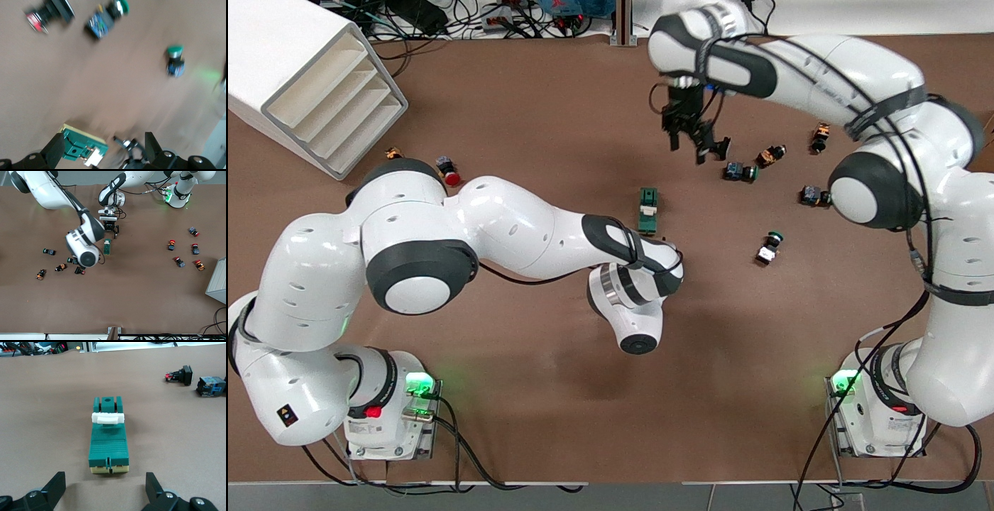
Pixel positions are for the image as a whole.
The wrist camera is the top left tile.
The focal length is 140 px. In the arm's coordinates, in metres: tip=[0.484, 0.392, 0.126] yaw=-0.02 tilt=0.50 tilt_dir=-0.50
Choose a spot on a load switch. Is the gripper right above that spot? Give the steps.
Load switch: pixel (81, 148)
Spot straight below the gripper: (78, 94)
Error right in the picture ≈ -0.014 m, ignoring height (the point only appears right of the landing spot because of the viewpoint)
Error up in the picture ≈ -0.095 m
Picture right, in the arm's axes = (cos(yaw), sin(yaw)) = (cos(-0.02), sin(-0.02)) = (1.000, -0.020)
Picture up, in the arm's axes = (-sin(yaw), cos(yaw)) = (0.020, 1.000)
Move = error right × picture right + error up × picture up = -0.014 × (1.000, -0.020) + (-0.095) × (0.020, 1.000) = (-0.016, -0.095) m
New position = tip + move = (0.484, 0.392) + (-0.016, -0.095) = (0.468, 0.297) m
Length of the move = √((-0.016)² + (-0.095)²) = 0.096 m
Lined up (within 0.02 m)? 0.096 ≥ 0.02, so no
